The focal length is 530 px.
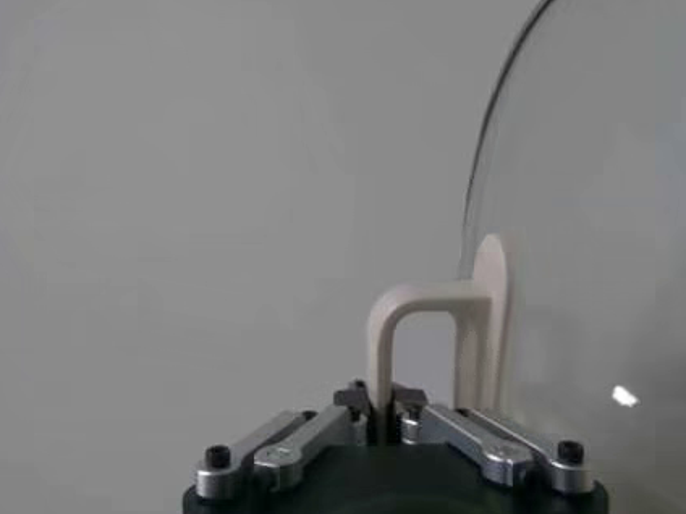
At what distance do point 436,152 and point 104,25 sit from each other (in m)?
0.403

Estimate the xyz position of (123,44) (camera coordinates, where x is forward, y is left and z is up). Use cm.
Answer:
(61.3, 25.0, 24.3)

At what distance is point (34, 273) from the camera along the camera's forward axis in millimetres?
731

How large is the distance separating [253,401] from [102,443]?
263 millimetres

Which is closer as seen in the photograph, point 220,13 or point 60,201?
point 220,13

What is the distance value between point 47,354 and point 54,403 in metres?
0.081

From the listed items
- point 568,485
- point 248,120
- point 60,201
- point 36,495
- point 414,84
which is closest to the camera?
point 568,485

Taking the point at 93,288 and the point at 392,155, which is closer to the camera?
the point at 392,155

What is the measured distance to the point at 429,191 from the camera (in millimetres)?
598

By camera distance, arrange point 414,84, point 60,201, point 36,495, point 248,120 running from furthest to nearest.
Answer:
point 36,495 > point 60,201 > point 248,120 > point 414,84

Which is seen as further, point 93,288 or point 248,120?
point 93,288

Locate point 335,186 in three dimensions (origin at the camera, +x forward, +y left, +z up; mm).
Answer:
(616, 8, 81)

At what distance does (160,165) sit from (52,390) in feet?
1.299

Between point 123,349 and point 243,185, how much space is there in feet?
0.996

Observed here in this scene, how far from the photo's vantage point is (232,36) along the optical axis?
1.925 feet

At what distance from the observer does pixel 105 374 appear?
2.485 feet

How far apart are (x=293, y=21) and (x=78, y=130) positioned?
30.0 centimetres

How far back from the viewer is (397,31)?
554 millimetres

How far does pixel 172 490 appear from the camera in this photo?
79.6cm

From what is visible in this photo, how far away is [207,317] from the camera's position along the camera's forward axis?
70.0cm

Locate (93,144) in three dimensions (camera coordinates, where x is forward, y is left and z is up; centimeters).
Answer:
(65.7, 30.6, 13.8)

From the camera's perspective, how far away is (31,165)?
682 millimetres

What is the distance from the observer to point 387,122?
1.914 ft
